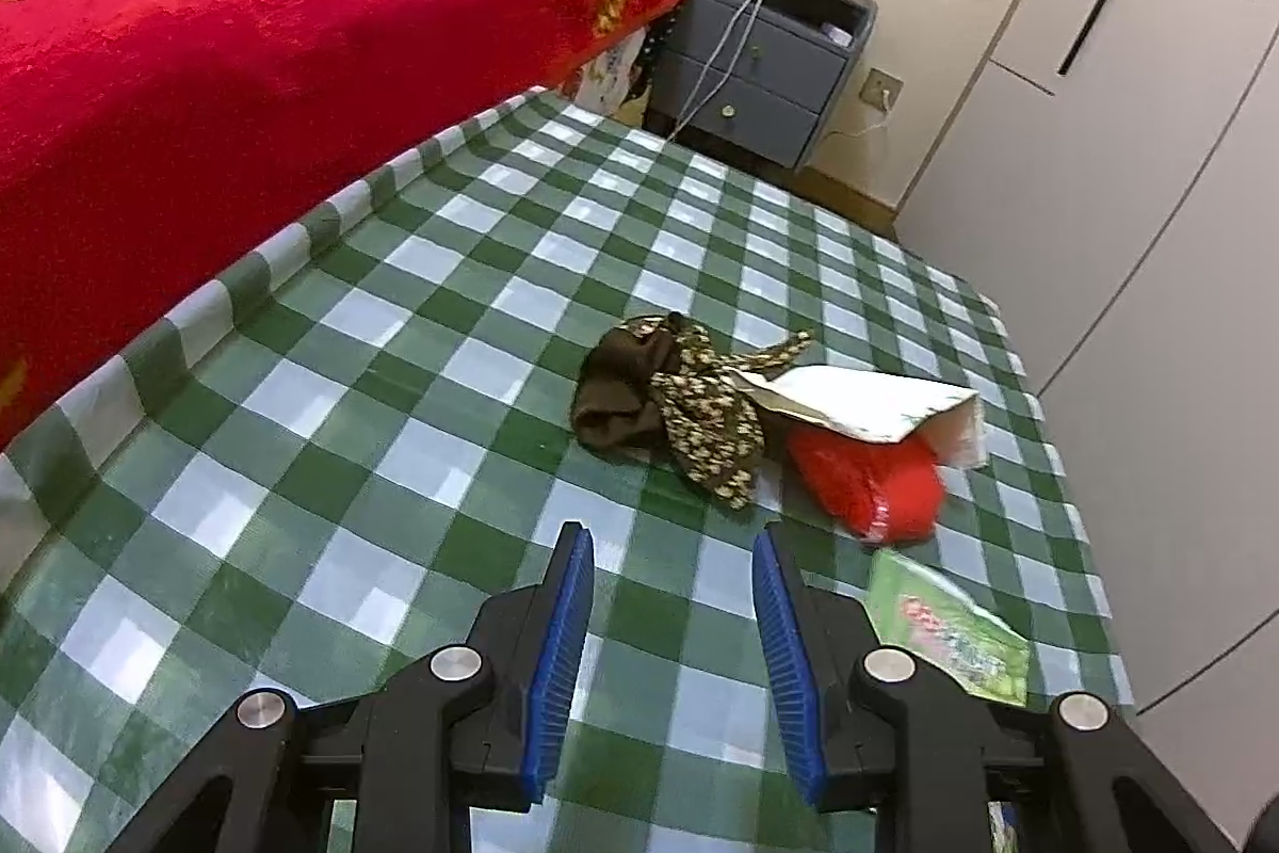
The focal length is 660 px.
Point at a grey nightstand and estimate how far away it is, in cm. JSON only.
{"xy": [773, 107], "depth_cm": 112.9}
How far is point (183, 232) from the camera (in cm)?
19.0
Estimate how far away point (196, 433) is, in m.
0.185
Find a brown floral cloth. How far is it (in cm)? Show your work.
Pixel: (654, 386)
Edge pixels: (592, 351), (758, 415)
Size in the image = √((758 - 592)² + (415 - 351)²) = 178 px
Actual size ≈ 7.1 cm
Depth = focal length × actual size / size in the image = 660 × 7.1 / 178 = 26.3 cm
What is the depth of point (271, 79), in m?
0.217
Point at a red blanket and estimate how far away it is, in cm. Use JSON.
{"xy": [170, 63], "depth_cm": 16.2}
